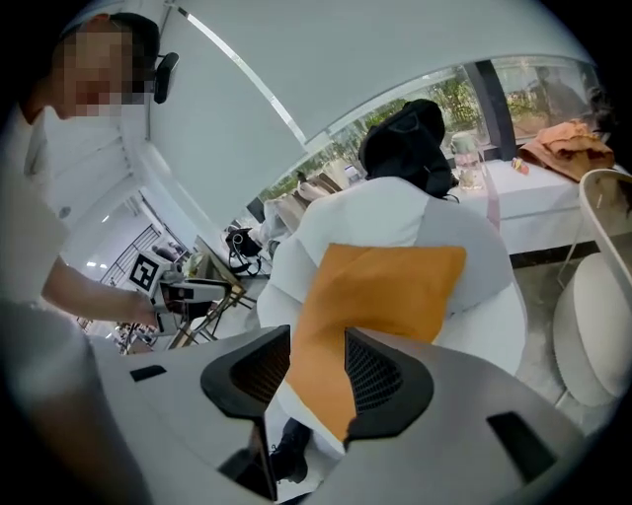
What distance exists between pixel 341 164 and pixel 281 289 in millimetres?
875

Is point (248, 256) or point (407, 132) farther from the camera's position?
point (248, 256)

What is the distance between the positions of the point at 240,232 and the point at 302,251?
82.1 centimetres

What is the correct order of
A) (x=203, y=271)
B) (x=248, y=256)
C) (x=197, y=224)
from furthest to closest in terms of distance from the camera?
(x=197, y=224) → (x=248, y=256) → (x=203, y=271)

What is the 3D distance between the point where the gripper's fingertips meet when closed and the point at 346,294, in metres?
0.258

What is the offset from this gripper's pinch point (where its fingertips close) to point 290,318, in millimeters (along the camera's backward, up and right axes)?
(-489, -216, -106)

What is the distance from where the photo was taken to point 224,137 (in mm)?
739

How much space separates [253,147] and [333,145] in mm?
484

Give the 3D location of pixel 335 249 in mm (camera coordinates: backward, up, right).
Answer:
(-497, 17, 59)

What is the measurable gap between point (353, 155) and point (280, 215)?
0.655m

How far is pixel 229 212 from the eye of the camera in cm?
135.6

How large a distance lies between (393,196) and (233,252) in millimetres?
1341

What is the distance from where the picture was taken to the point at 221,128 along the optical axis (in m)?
0.692

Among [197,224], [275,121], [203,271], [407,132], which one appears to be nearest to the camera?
[407,132]

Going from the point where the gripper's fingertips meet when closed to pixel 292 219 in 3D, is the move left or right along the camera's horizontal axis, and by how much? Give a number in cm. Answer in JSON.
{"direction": "left", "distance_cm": 11.8}

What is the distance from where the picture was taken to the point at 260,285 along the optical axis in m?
1.762

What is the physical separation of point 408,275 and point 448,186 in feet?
0.982

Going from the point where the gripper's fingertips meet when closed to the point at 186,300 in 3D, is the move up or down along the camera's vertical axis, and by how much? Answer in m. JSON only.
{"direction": "down", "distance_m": 0.029}

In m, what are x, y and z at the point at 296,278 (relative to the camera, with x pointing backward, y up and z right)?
(-0.623, -0.104, -0.088)

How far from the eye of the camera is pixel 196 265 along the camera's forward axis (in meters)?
1.562

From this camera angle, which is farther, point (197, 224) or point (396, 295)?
point (197, 224)

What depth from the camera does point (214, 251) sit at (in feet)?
6.365

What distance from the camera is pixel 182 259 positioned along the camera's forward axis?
220.7 cm

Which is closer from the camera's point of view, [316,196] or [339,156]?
[316,196]

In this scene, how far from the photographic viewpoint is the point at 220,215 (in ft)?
4.852

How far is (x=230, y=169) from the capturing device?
0.926 meters

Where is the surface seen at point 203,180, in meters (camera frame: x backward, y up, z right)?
(-1.158, 0.713, -1.103)
